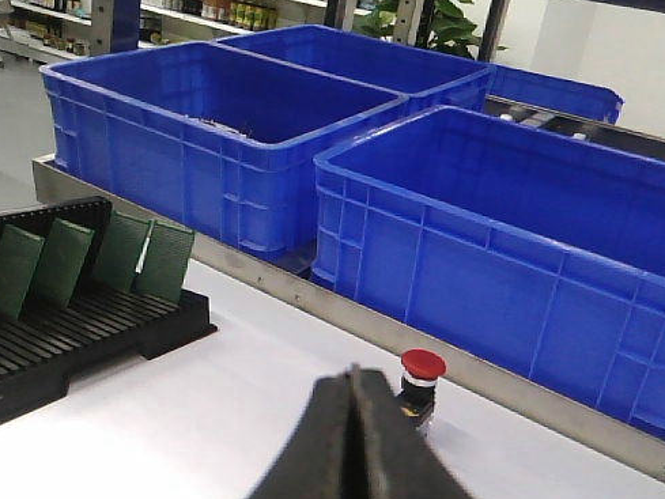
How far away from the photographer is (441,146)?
936 millimetres

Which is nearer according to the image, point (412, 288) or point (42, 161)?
point (412, 288)

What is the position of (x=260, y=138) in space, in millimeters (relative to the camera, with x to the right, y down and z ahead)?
(-122, -189, 1131)

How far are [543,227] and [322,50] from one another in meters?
0.694

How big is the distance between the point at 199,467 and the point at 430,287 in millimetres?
290

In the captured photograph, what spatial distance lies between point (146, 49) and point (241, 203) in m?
0.417

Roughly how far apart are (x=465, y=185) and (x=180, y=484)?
597mm

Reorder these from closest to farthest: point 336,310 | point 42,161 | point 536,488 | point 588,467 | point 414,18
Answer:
point 536,488, point 588,467, point 336,310, point 42,161, point 414,18

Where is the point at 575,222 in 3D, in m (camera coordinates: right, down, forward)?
(0.316, -0.035, 0.868)

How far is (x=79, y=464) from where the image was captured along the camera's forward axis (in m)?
0.493

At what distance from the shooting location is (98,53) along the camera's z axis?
3.491ft

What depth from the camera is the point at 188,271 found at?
0.824 metres

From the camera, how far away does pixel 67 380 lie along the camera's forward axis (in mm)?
564

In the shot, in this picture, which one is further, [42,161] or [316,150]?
[42,161]

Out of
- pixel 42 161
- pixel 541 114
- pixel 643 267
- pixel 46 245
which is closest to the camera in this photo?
pixel 46 245

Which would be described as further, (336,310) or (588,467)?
(336,310)

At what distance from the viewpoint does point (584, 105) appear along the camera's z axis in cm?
204.4

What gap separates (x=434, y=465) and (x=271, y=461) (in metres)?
0.473

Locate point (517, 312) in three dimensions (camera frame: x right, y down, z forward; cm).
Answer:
(17.4, 5.9, 63.2)

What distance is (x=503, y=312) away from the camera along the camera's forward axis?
25.21 inches

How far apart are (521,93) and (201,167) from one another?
1.594m

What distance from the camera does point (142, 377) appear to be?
60.5 cm

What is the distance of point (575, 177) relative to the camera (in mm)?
854
